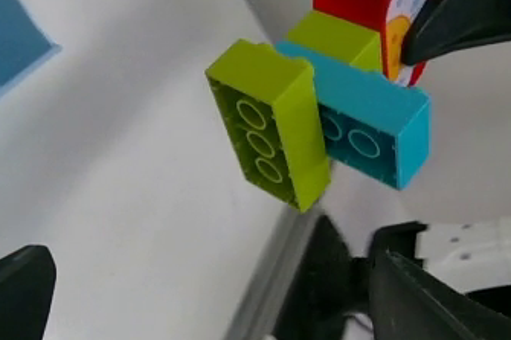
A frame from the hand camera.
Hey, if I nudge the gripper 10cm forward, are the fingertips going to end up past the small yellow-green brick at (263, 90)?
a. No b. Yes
b.

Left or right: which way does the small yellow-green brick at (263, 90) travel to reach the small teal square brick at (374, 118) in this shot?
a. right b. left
a.

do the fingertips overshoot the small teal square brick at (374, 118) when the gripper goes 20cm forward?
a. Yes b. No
a.

